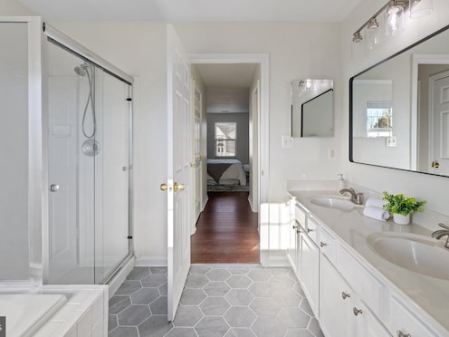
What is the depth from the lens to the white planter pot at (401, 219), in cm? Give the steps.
Opposite edges: (392, 218), (411, 219)
True size parallel to the image plane ≈ 10.9 cm
Size in pixels = √((411 - 392)² + (219 - 218)²) = 19 px
Focal length ≈ 240 px
Distance from the camera = focal length · true size / size in pixels = 240 · 10.9 / 19 = 137.7 cm
